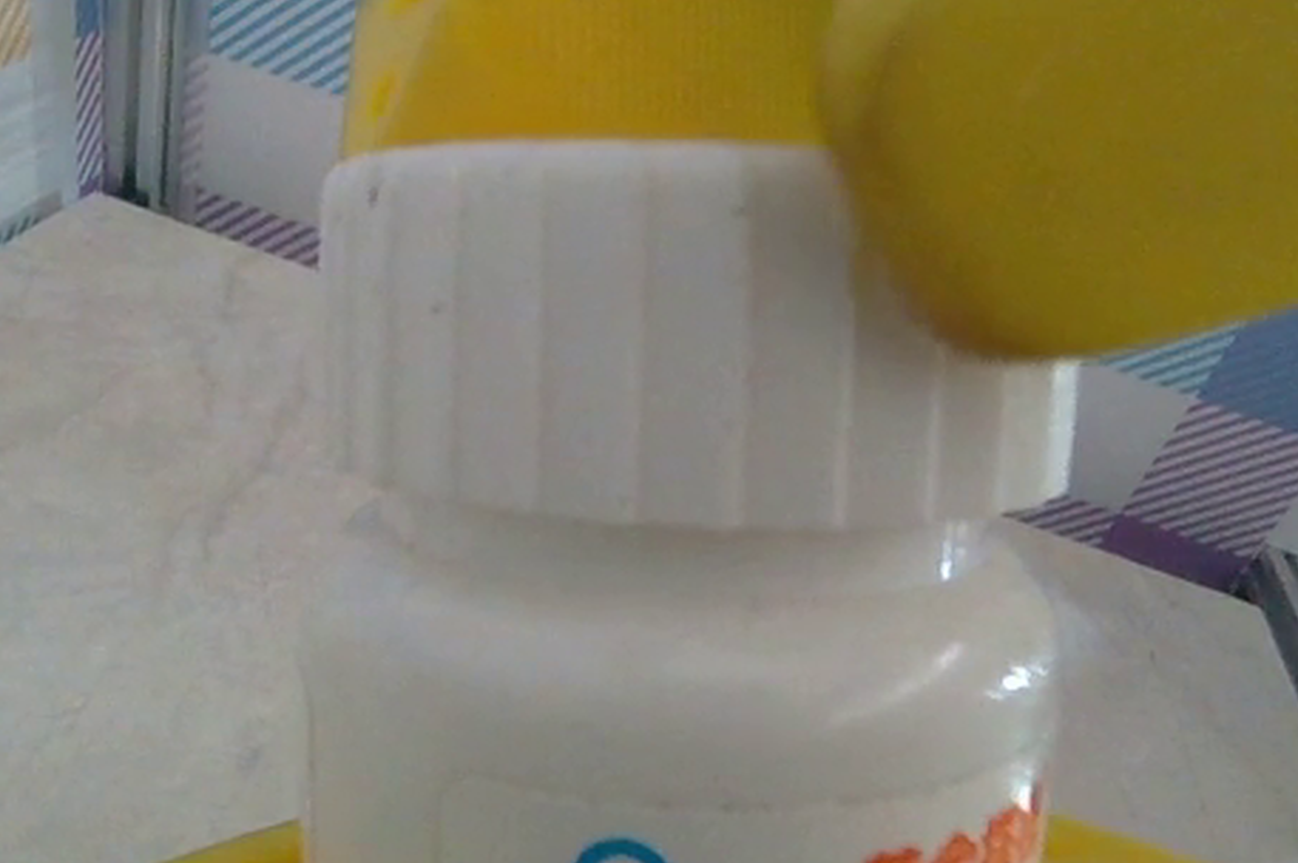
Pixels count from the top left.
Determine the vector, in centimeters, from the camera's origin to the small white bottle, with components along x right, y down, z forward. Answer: [0.2, 1.0, 4.9]
